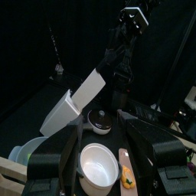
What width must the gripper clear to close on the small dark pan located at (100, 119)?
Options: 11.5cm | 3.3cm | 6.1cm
11.5cm

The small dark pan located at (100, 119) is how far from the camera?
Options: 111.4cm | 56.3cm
56.3cm

